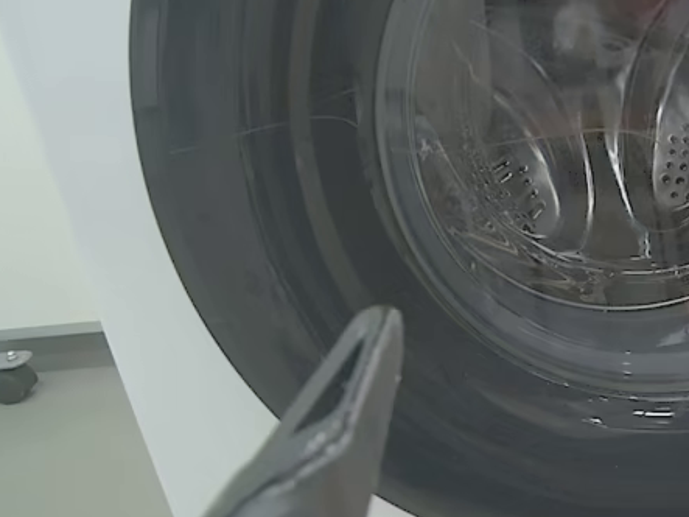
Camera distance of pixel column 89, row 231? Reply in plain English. Relative to the camera, pixel column 89, row 231 sits at a depth of 17.0 inches.
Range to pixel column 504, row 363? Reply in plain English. Pixel column 504, row 363 appears at a camera distance of 16.1 inches.
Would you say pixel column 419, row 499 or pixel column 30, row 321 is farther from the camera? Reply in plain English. Seen from the camera, of pixel column 419, row 499 and pixel column 30, row 321 the further one is pixel column 30, row 321.
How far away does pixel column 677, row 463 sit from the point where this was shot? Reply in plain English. From the look of it, pixel column 677, row 463 is 15.6 inches from the camera.
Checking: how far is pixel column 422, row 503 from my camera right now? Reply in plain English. From the look of it, pixel column 422, row 503 is 16.2 inches from the camera.
